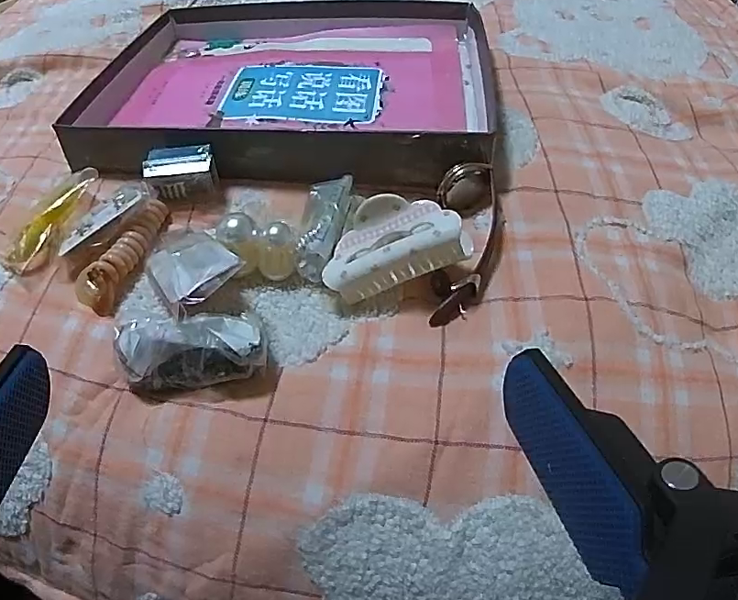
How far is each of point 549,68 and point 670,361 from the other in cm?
28.5

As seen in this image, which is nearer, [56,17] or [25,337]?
[25,337]

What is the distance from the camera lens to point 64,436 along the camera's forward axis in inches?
9.89

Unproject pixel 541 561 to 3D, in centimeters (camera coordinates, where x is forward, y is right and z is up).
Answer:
(21.9, 7.8, -11.5)

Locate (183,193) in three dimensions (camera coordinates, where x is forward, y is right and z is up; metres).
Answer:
(0.333, -0.115, 0.065)

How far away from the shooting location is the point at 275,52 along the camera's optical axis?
1.548 ft

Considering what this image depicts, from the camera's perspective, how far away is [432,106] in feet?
1.321

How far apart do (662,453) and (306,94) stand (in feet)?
1.141

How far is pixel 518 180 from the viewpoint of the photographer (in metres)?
0.341

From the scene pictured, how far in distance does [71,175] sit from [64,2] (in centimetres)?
47.6

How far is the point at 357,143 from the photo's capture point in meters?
0.322

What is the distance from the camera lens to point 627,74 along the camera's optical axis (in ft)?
1.408

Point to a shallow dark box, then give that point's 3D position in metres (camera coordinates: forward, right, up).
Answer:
[282,151], at (0.333, -0.052, 0.090)

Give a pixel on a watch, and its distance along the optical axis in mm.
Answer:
[470,188], 327 mm

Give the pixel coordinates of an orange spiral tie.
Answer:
(122, 261)

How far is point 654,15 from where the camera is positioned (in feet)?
1.675

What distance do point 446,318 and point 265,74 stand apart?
0.902ft

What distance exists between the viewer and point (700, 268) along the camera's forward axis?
0.975ft

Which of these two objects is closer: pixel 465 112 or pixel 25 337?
pixel 25 337

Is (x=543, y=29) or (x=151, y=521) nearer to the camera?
(x=151, y=521)
